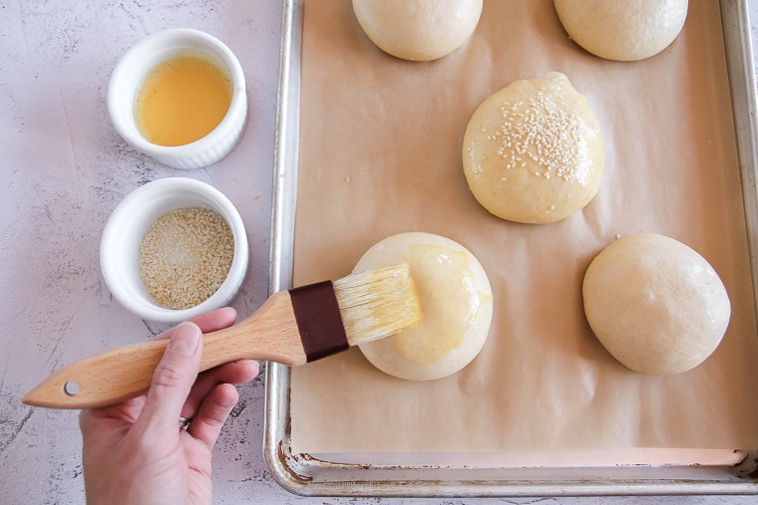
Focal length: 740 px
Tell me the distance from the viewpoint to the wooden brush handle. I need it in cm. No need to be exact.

38

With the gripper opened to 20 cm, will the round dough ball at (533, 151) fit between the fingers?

Yes.

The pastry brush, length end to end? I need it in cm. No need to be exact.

23

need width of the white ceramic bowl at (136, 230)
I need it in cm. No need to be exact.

9

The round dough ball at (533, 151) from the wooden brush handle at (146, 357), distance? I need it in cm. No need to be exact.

27

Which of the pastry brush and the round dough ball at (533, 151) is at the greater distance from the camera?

round dough ball

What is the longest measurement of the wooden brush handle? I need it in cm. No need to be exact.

14

